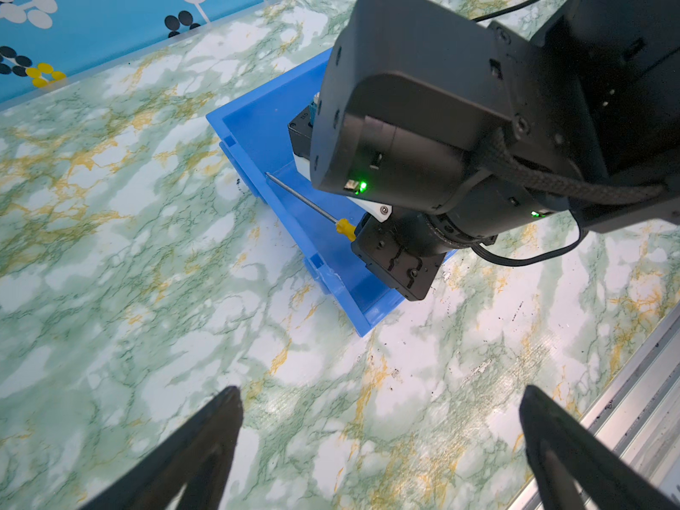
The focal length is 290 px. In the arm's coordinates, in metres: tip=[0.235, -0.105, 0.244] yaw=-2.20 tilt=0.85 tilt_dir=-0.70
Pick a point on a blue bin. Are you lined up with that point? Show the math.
Blue bin: at (249, 123)
Going straight down, the gripper lands at: (358, 372)
Gap right in the image: about -0.117 m
Gap up in the image: about 0.224 m
Image right, in the arm's axes = (cos(yaw), sin(yaw)) = (cos(-2.20), sin(-2.20)) = (-0.589, -0.808)
Image up, in the arm's axes = (-sin(yaw), cos(yaw)) = (0.808, -0.589)
Move = gap right * image right + gap up * image up = -0.117 * (-0.589, -0.808) + 0.224 * (0.808, -0.589) = (0.250, -0.037) m
Target = tip + move = (0.235, -0.105) + (0.250, -0.037) = (0.485, -0.142) m
Length of the move = sqrt(0.250^2 + (-0.037)^2) = 0.253 m
Lined up (within 0.02 m)? 0.253 >= 0.02, so no
